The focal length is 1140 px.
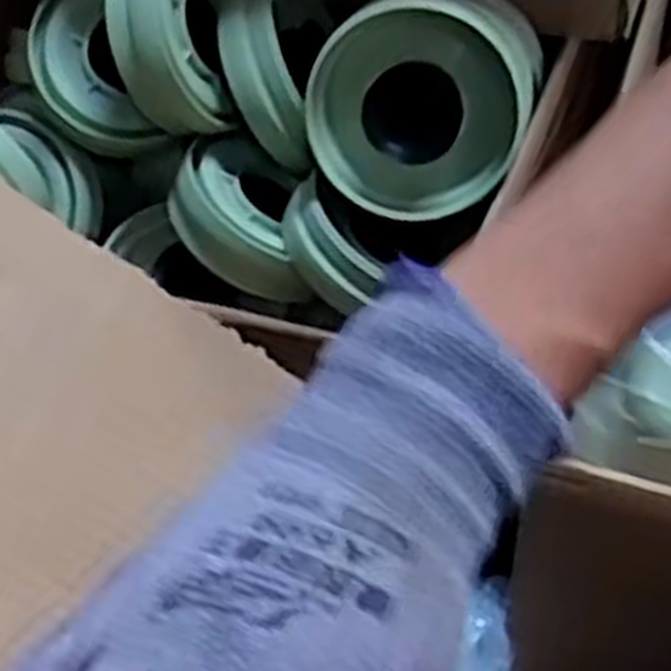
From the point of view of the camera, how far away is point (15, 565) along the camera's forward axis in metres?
0.518

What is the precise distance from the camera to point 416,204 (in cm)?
70.6

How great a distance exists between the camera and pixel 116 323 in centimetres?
57.8

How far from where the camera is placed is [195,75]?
0.736m

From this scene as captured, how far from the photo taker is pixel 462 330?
0.925 feet

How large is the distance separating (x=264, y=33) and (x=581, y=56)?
0.209 meters

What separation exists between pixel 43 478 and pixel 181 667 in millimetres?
325

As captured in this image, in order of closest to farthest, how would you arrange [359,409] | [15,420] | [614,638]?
[359,409] < [15,420] < [614,638]

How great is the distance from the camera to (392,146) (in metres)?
0.688

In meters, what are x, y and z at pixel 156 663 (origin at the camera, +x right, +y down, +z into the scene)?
(-0.035, 0.065, 0.235)

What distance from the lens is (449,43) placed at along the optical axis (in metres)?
0.667

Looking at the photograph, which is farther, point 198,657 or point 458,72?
point 458,72

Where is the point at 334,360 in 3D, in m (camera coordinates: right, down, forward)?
(0.000, 0.006, 0.288)

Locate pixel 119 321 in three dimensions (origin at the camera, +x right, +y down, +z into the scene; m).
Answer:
(-0.108, -0.007, 0.579)

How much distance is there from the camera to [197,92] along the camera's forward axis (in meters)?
0.736

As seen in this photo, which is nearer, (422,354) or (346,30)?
(422,354)

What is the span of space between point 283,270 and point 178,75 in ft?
0.468

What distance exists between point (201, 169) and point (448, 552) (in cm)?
52.7

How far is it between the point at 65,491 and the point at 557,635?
29.5 centimetres

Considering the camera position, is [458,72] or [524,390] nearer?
[524,390]

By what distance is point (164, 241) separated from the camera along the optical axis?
781 millimetres

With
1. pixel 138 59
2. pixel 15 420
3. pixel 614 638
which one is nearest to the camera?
pixel 15 420

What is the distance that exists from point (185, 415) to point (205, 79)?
262 mm
